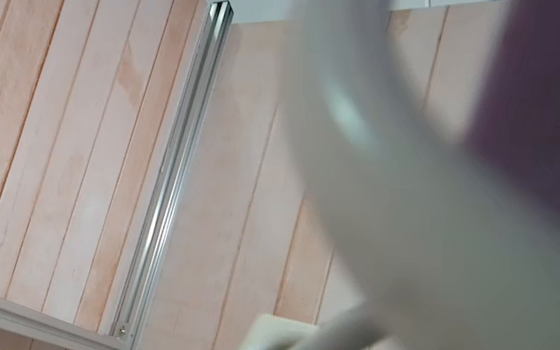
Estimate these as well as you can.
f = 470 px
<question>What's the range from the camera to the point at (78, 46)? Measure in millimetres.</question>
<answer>578 mm.</answer>
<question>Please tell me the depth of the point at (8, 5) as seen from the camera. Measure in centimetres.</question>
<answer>Approximately 47.9 cm.</answer>
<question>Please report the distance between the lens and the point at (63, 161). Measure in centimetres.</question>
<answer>Close to 55.5 cm.</answer>
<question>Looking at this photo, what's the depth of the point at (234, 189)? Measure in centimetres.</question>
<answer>Looks like 74.8 cm.</answer>
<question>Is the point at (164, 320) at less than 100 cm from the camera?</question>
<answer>yes</answer>
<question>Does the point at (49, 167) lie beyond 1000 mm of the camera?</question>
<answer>no</answer>
